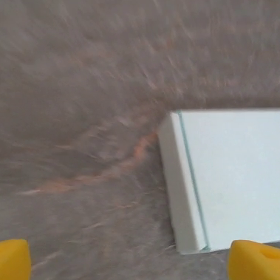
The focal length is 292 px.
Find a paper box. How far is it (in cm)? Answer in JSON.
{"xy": [261, 179], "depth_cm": 21.5}
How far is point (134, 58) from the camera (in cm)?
27.9
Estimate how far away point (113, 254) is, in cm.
21.6
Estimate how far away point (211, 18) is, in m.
0.319
